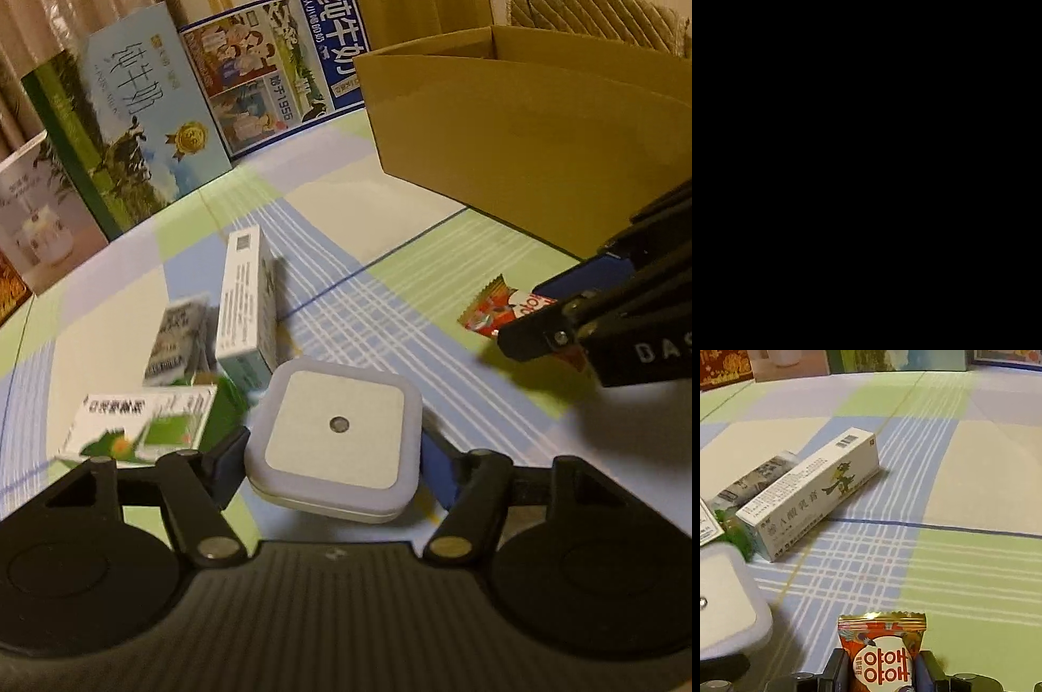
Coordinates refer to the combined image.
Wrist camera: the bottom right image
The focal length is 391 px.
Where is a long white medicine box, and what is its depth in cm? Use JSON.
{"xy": [813, 501], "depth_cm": 28.3}
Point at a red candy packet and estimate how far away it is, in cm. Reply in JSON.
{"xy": [883, 675], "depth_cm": 13.8}
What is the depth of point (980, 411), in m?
0.402
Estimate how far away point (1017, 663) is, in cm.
19.5
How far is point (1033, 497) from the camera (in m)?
0.289
